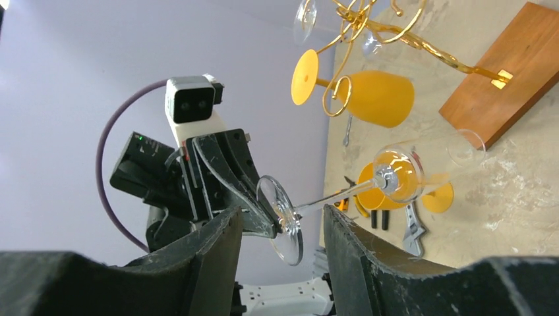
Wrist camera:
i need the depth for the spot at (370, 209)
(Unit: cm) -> 50.9 centimetres
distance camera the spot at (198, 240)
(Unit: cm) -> 9.4 centimetres
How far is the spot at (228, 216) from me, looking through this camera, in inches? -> 4.7 inches
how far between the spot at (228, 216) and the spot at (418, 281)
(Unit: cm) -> 8.9 centimetres
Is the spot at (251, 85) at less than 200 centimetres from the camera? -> Yes
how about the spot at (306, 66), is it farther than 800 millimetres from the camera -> No
